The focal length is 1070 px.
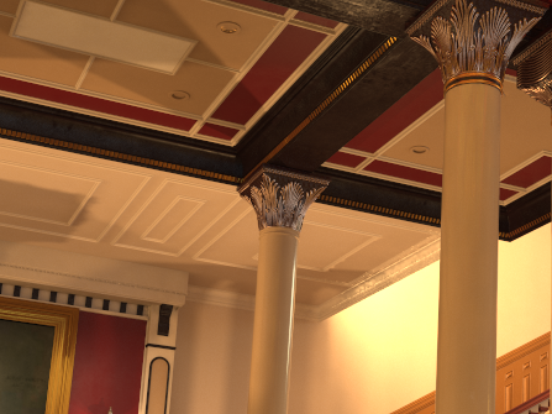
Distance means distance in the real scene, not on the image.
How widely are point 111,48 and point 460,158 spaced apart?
3.13 m

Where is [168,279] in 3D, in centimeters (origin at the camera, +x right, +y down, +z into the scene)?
(-137, 95, 1392)

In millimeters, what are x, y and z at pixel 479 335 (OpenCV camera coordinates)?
(1208, 752, 6238)

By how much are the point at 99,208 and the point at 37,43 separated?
378 centimetres

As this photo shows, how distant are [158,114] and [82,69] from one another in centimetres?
91

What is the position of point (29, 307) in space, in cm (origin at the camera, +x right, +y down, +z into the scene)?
(-307, 126, 1345)

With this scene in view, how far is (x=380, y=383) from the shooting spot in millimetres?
15343

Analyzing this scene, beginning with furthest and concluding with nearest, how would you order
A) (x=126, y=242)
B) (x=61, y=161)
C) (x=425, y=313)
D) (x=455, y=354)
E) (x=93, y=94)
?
(x=425, y=313)
(x=126, y=242)
(x=61, y=161)
(x=93, y=94)
(x=455, y=354)

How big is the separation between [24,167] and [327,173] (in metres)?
3.10

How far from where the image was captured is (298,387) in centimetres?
1483

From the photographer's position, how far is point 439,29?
7028mm

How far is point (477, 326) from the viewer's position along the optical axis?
20.5 ft

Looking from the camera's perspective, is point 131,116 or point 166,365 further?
point 166,365

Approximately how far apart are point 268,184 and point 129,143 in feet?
4.30

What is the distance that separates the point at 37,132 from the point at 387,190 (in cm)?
339

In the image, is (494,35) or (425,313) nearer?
(494,35)

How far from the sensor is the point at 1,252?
13198mm

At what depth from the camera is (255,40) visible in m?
8.24

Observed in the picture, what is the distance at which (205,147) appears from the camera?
392 inches

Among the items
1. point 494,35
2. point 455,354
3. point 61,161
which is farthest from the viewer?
point 61,161

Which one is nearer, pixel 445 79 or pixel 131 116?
pixel 445 79

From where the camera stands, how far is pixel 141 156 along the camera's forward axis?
32.1ft

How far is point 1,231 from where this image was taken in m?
12.9
